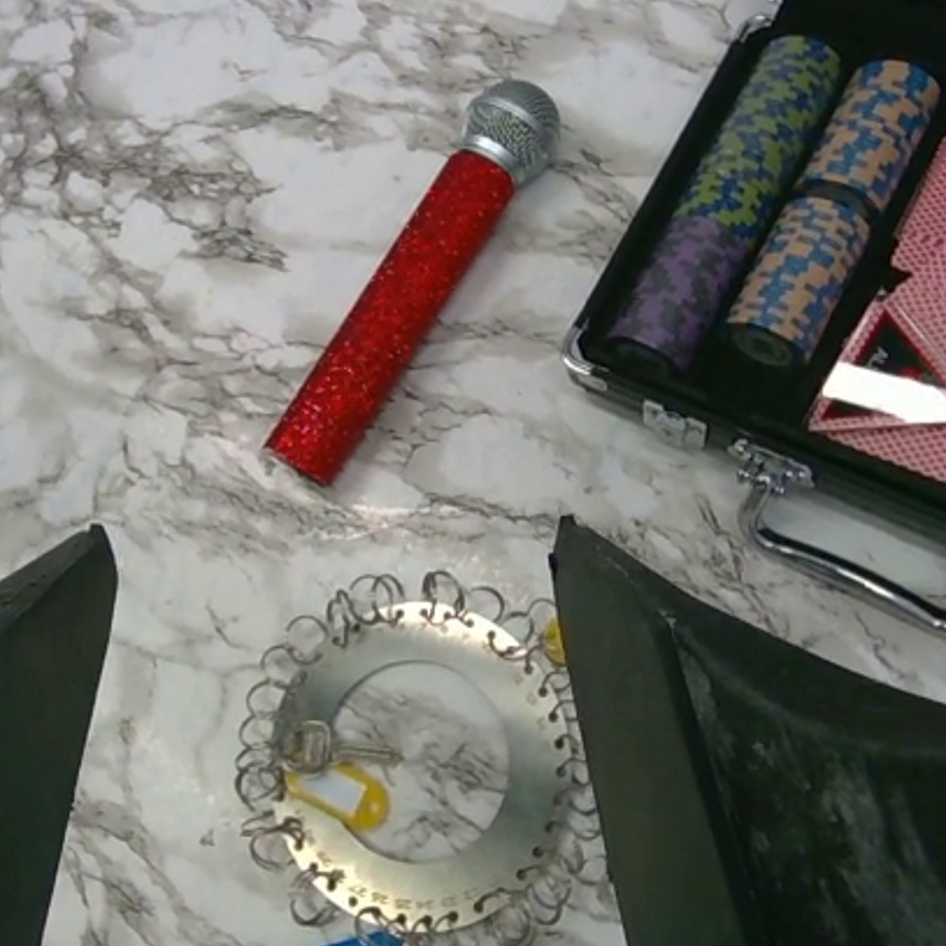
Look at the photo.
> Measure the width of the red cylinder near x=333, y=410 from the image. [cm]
4 cm
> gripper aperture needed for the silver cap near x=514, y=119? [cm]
5 cm
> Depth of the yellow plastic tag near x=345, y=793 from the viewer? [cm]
42 cm
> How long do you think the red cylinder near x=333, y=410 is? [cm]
18 cm
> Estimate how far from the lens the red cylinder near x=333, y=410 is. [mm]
444 mm
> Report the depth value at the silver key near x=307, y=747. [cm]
43 cm
